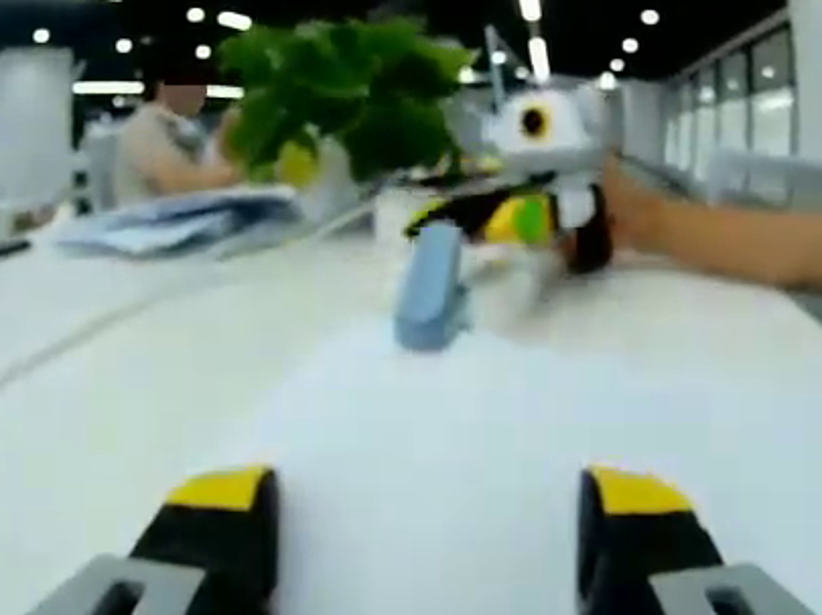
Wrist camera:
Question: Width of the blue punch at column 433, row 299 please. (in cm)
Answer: 2.8 centimetres wide.

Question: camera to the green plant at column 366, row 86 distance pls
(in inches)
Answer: Depth: 14.7 inches.

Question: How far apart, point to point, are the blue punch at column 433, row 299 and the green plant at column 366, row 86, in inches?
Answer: Just about 10.8 inches.

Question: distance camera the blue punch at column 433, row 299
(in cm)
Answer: I'd estimate 18.5 centimetres.

